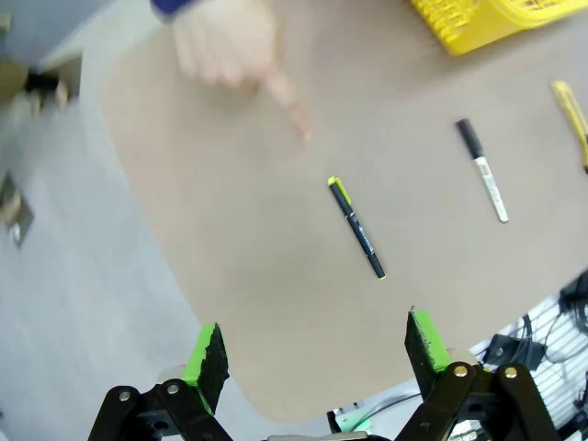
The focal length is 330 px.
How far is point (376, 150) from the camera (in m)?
0.375
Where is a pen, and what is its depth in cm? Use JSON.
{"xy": [357, 227], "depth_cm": 37.7}
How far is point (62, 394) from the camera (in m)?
1.582
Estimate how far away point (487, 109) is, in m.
0.355
